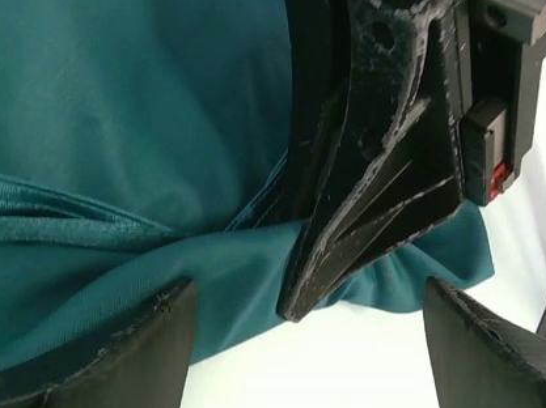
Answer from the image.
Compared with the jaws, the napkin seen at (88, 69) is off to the left.
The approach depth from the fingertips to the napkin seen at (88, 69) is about 5.6 cm.
